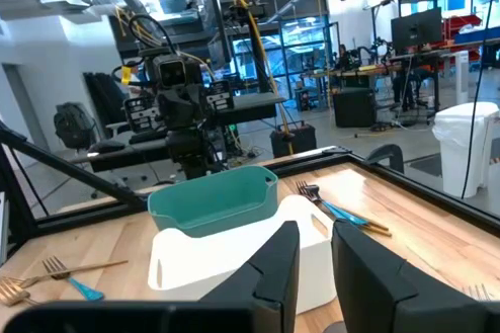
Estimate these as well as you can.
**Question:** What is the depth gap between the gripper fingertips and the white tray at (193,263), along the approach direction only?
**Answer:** The white tray at (193,263): 25.2 cm.

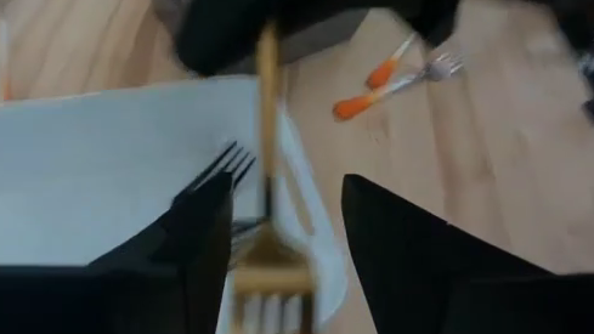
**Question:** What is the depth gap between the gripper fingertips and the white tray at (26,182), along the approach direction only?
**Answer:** The white tray at (26,182): 12.7 cm.

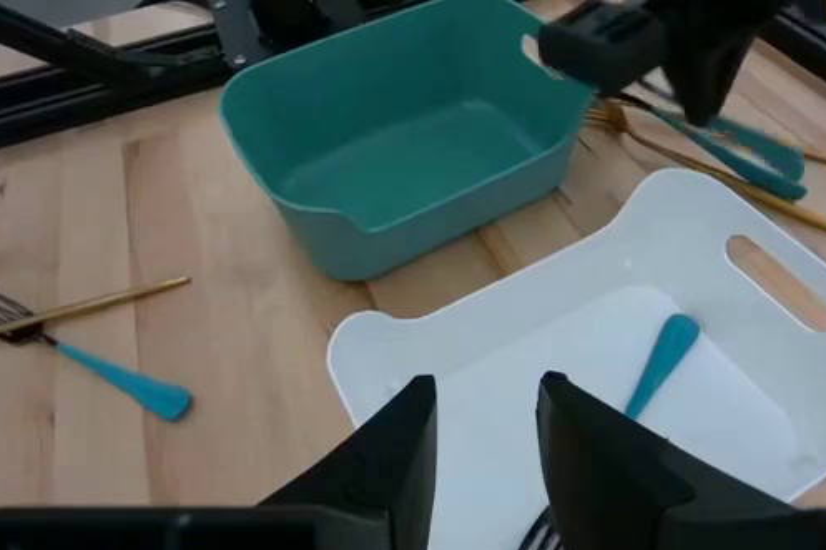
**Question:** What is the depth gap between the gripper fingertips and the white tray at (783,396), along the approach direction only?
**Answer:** The white tray at (783,396): 13.4 cm.

